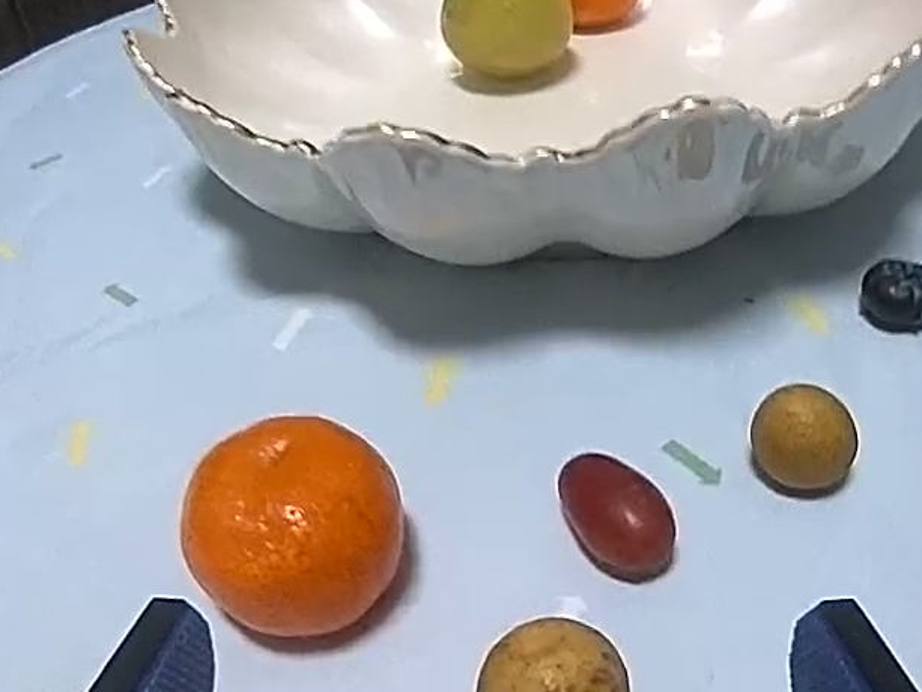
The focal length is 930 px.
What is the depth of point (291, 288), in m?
0.263
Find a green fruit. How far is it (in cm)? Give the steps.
Location: (507, 6)
Edges: (442, 13), (572, 13)
Size in the image = 572 - 442 = 130 px
Actual size ~ 4.6 cm
Distance from the camera = focal length * actual size / size in the image = 930 * 4.6 / 130 = 32.9 cm
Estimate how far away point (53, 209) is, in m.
0.313
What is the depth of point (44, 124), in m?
0.372
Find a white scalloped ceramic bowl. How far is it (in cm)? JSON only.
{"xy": [791, 39], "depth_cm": 33.1}
